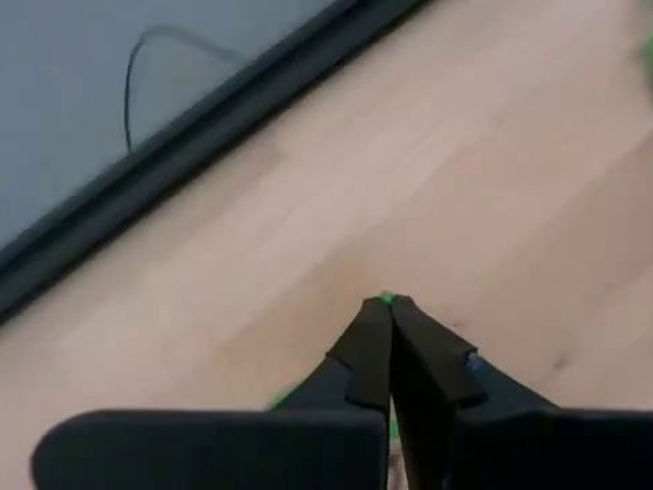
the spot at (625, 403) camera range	19 cm
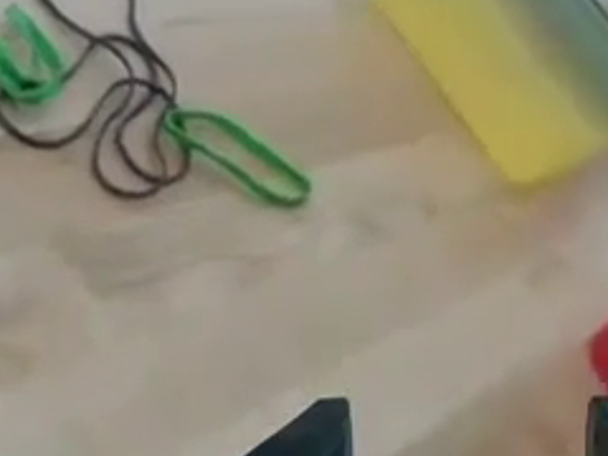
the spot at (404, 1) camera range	53 cm
